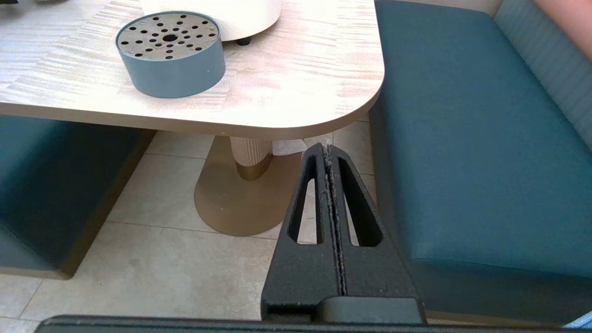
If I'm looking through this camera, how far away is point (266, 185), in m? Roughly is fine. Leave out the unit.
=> 1.17
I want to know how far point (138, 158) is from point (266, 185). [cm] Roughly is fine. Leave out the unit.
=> 52
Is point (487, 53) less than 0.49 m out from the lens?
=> no
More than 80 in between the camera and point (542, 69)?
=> no
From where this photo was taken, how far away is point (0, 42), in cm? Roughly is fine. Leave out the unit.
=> 44
